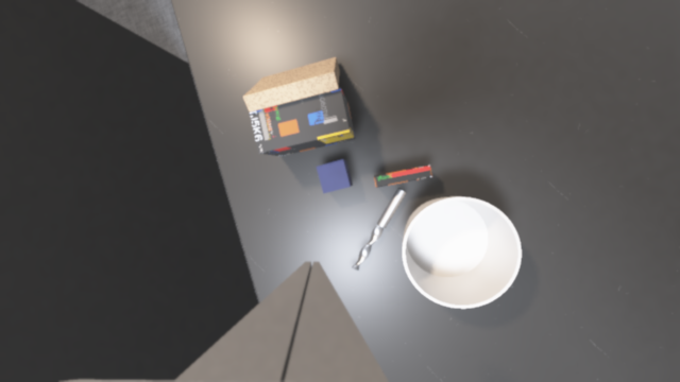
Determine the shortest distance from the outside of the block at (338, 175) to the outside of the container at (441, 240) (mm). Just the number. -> 66
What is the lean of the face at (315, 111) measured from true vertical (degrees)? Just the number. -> 90
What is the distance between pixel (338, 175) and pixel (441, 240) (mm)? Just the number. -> 126
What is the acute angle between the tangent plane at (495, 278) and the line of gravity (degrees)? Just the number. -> 5
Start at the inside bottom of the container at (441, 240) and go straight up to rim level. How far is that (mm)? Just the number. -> 53
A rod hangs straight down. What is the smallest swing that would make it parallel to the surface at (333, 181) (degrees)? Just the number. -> 90
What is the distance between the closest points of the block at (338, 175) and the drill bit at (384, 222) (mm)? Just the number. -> 42
